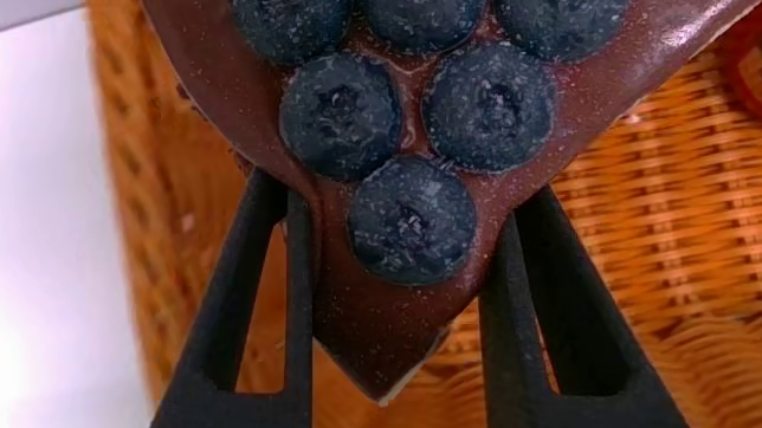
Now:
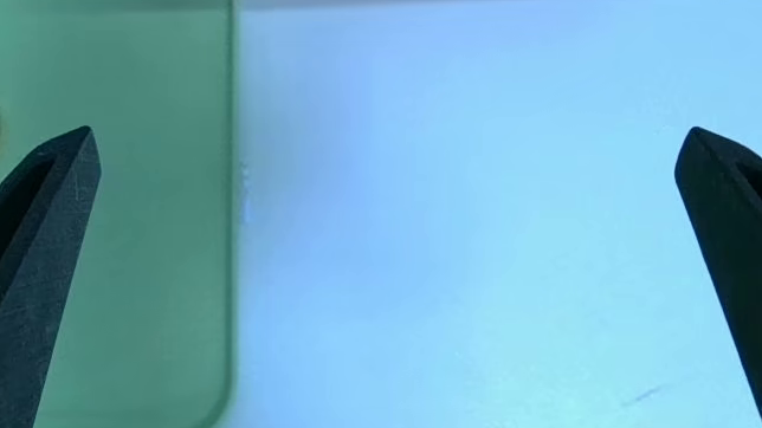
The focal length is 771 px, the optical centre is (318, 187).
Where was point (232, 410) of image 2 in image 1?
out of view
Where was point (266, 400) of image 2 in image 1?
out of view
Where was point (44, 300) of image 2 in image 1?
on the gripper
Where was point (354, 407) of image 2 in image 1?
out of view
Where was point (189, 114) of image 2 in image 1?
out of view
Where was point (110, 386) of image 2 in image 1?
out of view
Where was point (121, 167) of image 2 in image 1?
out of view
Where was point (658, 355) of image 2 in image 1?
out of view
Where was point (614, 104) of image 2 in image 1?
out of view
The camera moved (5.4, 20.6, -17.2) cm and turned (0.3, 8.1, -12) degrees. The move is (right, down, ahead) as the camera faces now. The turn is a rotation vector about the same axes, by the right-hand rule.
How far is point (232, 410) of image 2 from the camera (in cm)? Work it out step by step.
Same point in image 1: out of view, so can't triangulate
Depth by eye ≈ 37.7 cm
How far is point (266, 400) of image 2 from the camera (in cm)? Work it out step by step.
Same point in image 1: out of view, so can't triangulate
Depth by eye ≈ 37.8 cm
